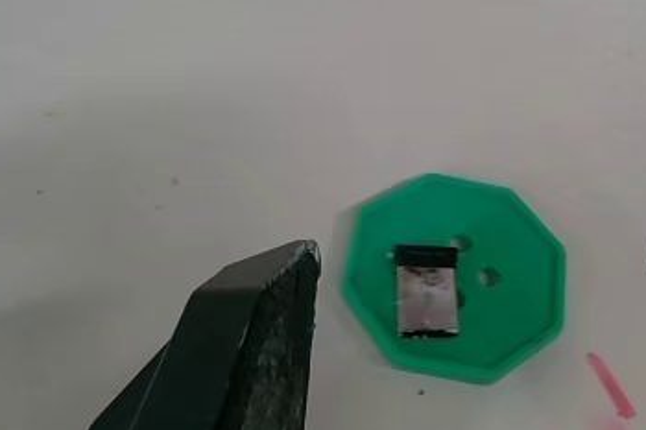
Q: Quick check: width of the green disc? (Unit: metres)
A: I'd say 0.044 metres.
